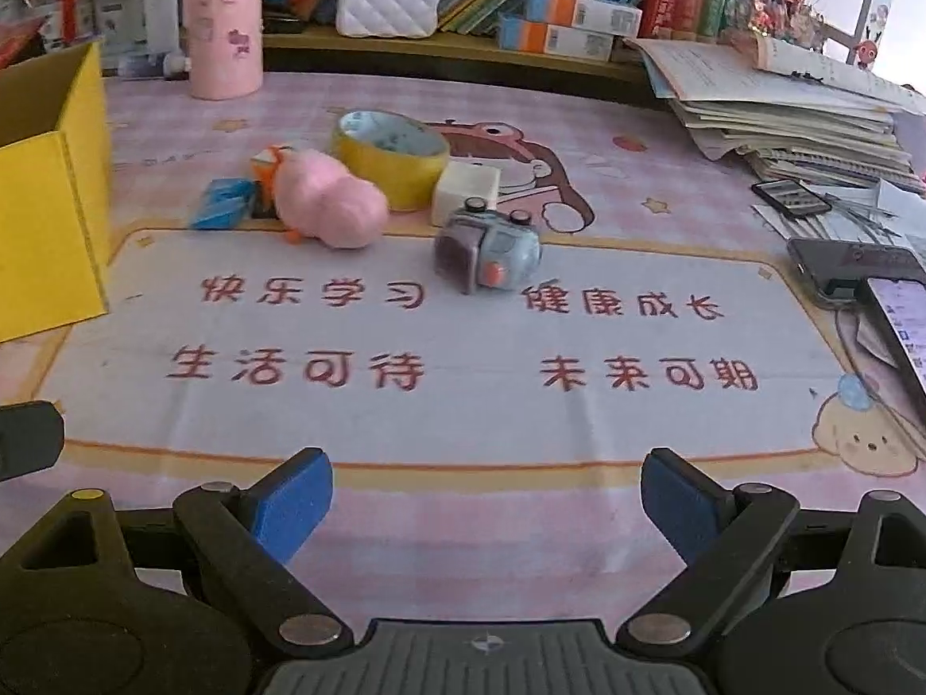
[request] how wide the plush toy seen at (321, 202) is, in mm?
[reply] 50 mm, roughly.
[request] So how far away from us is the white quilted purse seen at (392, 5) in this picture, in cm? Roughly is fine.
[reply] 65 cm, roughly.
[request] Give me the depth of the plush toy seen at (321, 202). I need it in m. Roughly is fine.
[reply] The depth is 0.35 m.
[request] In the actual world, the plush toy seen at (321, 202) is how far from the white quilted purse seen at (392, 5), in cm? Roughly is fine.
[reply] Around 43 cm.
